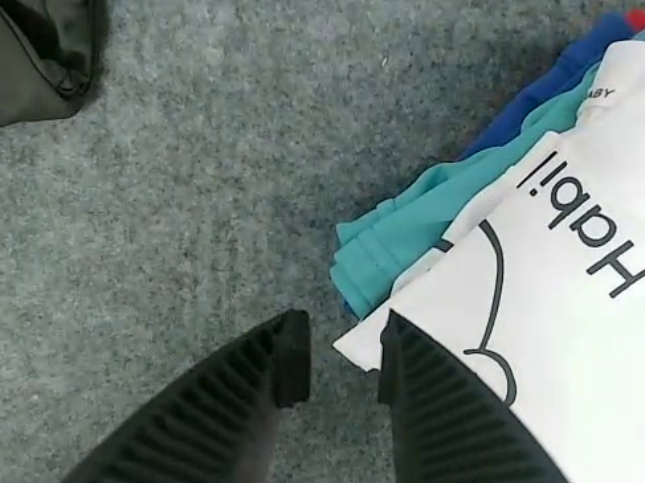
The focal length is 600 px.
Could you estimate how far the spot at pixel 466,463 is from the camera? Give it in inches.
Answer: 3.5
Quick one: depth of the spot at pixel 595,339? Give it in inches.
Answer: 8.4
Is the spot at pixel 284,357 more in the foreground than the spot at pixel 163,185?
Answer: yes
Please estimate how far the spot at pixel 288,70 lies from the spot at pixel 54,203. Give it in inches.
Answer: 4.4
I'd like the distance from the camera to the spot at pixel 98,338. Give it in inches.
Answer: 10.4
